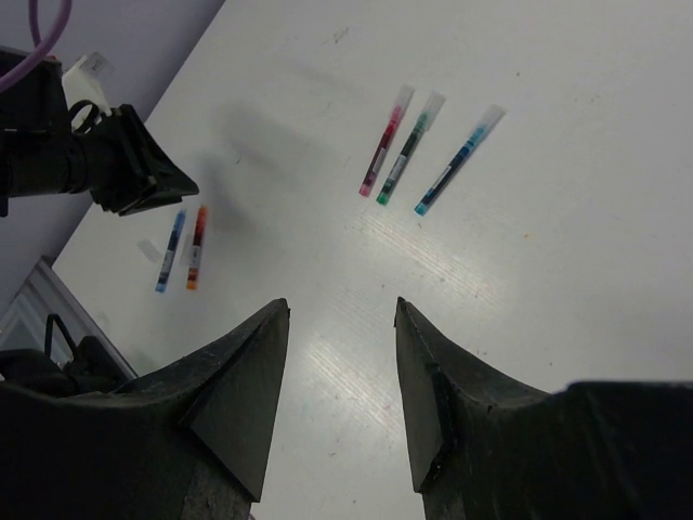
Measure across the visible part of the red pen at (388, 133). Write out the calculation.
Physical size ≈ 14.3 cm
Endpoints: (363, 196), (408, 87)
Size in pixels = √((408 − 363)² + (196 − 87)²) = 118 px
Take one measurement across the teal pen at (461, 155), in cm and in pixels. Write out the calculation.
Physical size ≈ 14.3 cm
Endpoints: (417, 212), (499, 107)
Size in pixels = √((499 − 417)² + (212 − 107)²) = 133 px
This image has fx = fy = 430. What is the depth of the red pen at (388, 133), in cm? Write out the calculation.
Depth = focal length × physical size / size in pixels = 430 × 14.3 / 118 = 52.1 cm
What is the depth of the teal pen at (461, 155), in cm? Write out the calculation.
Depth = focal length × physical size / size in pixels = 430 × 14.3 / 133 = 46.2 cm
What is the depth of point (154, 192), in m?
0.449
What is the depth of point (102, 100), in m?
0.431
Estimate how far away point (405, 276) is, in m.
0.449
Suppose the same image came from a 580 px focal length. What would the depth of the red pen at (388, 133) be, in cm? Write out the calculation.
Depth = focal length × physical size / size in pixels = 580 × 14.3 / 118 = 70.3 cm
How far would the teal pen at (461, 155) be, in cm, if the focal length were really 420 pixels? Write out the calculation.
Depth = focal length × physical size / size in pixels = 420 × 14.3 / 133 = 45.2 cm
